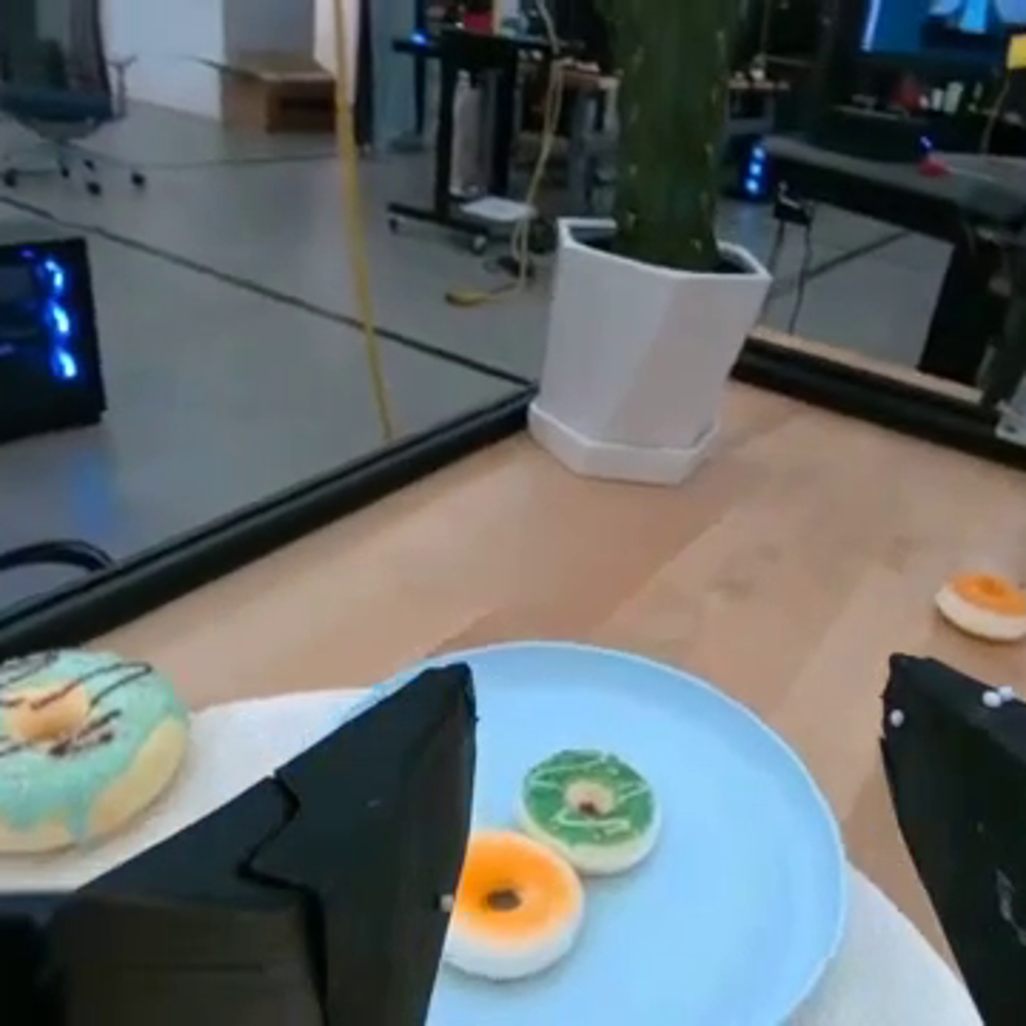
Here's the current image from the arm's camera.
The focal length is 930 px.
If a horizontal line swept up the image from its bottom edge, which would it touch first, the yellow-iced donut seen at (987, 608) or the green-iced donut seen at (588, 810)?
the green-iced donut
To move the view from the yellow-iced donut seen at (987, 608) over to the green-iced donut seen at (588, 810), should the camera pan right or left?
left
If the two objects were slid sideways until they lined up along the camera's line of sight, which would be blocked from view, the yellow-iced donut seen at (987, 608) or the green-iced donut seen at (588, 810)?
the yellow-iced donut
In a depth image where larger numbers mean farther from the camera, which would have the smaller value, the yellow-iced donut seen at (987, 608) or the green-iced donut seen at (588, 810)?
the green-iced donut
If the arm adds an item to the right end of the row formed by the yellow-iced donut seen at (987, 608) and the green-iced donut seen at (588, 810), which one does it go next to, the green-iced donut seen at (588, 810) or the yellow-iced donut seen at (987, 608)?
the yellow-iced donut
